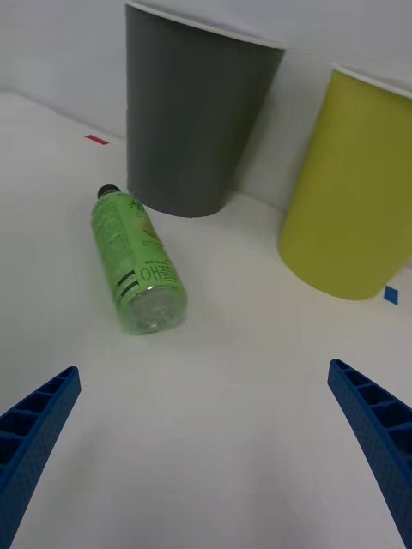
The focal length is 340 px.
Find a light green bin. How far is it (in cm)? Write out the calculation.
Pixel: (357, 186)
Endpoints: (329, 295), (396, 86)
Apparent size = sqrt((396 - 329)**2 + (295 - 86)**2) = 219 px
Physical size ~ 23.7 cm
Distance from the camera = focal length * physical size / apparent size = 340 * 23.7 / 219 = 36.8 cm
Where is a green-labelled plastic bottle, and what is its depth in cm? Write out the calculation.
Pixel: (138, 262)
Endpoints: (104, 269), (163, 248)
Apparent size = sqrt((163 - 104)**2 + (269 - 248)**2) = 63 px
Physical size ~ 6.0 cm
Distance from the camera = focal length * physical size / apparent size = 340 * 6.0 / 63 = 32.4 cm
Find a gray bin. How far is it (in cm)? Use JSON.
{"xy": [196, 118], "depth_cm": 39.4}
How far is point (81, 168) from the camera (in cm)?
53.5
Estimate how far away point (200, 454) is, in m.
0.245
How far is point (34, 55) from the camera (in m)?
0.649
